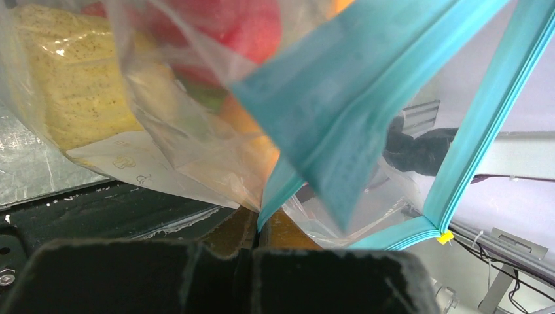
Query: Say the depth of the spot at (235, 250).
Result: I'd say 0.069 m.
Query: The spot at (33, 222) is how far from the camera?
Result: About 0.224 m from the camera.
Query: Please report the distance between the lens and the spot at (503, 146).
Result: That's 0.361 m.
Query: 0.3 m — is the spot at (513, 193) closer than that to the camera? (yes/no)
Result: No.
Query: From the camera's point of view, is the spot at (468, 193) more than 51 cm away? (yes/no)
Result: Yes.
